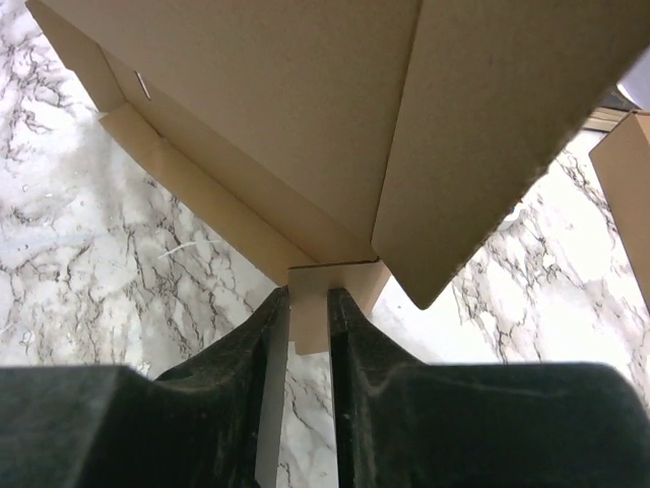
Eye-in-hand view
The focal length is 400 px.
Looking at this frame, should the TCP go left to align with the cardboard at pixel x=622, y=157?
no
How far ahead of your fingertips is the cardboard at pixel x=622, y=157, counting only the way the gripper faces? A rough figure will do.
approx. 17 centimetres
